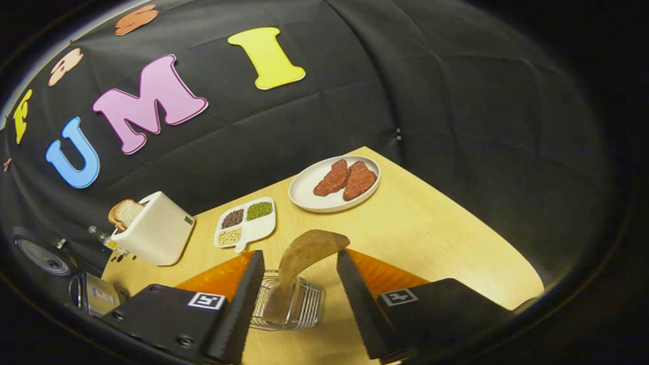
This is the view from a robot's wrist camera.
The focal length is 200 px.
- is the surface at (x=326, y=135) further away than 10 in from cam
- yes
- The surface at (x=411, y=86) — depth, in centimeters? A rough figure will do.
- ~53 cm
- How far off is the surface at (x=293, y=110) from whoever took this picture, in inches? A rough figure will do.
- ~20 in
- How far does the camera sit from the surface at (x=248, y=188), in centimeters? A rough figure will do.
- ~60 cm
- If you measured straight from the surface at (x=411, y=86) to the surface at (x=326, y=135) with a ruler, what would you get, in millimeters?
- ~371 mm
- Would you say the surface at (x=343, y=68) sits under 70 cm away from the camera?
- yes
